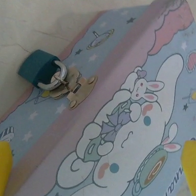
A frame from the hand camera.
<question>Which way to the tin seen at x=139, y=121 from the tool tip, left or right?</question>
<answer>From what I can see, right.</answer>
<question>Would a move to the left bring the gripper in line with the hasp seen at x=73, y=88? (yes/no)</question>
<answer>yes</answer>
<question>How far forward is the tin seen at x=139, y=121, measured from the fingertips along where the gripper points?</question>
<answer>I'd say 2.9 centimeters.</answer>
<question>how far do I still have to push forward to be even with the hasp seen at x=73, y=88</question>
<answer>Approx. 3.2 centimeters.</answer>
